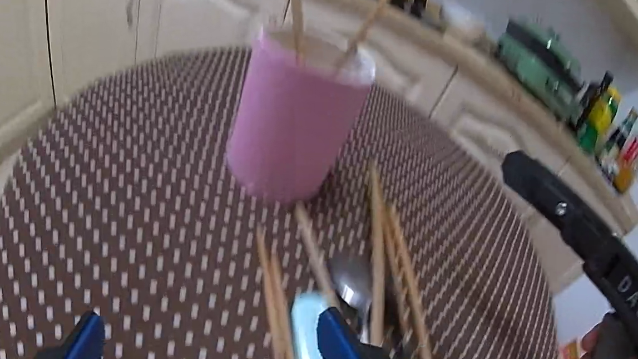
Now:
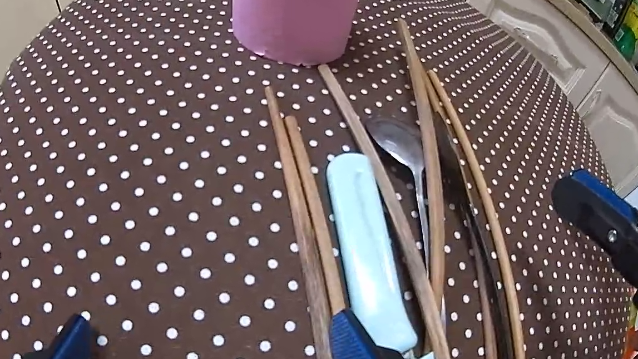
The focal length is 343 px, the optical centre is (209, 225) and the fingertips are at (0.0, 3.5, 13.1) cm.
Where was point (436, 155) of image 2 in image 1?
[382, 292]
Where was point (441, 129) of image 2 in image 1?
[389, 270]
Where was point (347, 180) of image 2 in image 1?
[308, 319]
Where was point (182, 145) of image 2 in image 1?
[177, 269]
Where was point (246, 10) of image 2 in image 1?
[242, 153]
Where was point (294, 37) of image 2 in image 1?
[280, 185]
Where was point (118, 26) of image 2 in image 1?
[126, 137]
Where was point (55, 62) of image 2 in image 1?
[65, 158]
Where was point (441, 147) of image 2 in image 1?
[387, 284]
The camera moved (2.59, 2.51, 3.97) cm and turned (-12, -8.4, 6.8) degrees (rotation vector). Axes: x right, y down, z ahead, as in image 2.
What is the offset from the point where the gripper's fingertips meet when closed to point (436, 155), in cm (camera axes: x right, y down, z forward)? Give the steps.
In image 1: (382, 292)
Lens distortion: too large to triangulate
Depth by eye ~ 13.7 cm
Right of the camera ~ 11.0 cm
Down from the camera ~ -3.4 cm
From the fingertips = (right, down, depth) - fingertips = (11.0, -3.4, 13.7) - (0.0, 3.5, 13.1) = (11.0, -6.9, 0.6) cm
Between the fingers? no
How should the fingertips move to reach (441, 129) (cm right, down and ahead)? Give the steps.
In image 1: (389, 270)
Lens distortion: too large to triangulate
Depth by eye ~ 15.3 cm
Right of the camera ~ 12.9 cm
Down from the camera ~ -5.3 cm
From the fingertips = (right, down, depth) - fingertips = (12.9, -5.3, 15.3) - (0.0, 3.5, 13.1) = (12.9, -8.8, 2.2) cm
Between the fingers? no
